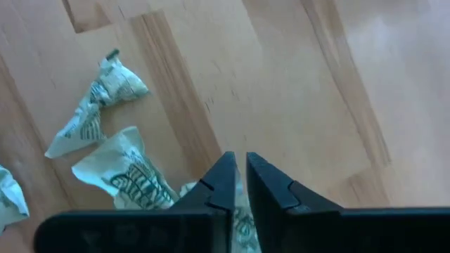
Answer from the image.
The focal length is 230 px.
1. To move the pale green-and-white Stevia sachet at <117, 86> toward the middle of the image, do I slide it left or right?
right
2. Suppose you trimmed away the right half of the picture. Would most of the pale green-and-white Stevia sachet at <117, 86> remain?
yes
